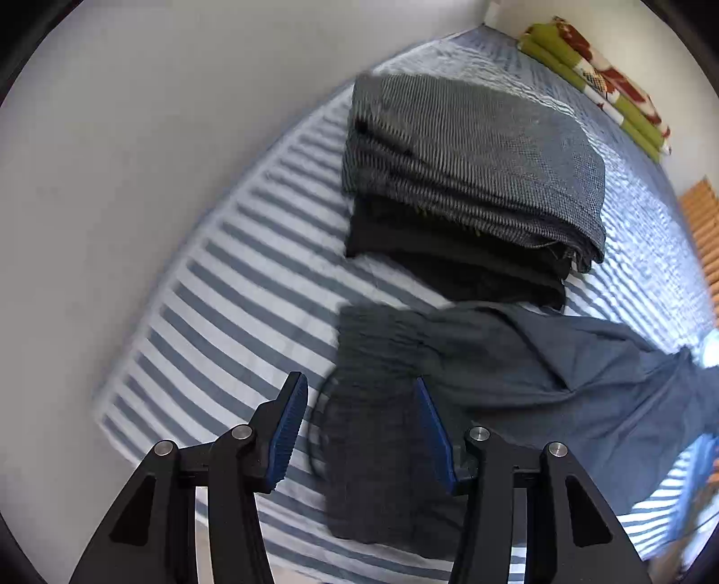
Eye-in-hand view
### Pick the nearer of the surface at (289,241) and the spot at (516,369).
The spot at (516,369).

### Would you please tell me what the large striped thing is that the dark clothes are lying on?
A bed sheet on a bed

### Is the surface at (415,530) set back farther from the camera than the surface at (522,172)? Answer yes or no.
No.

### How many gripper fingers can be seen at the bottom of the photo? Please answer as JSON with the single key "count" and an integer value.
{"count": 2}

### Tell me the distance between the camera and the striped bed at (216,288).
Approx. 22.8 cm.

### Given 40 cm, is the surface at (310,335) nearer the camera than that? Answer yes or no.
Yes.

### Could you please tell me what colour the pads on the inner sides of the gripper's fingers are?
Blue

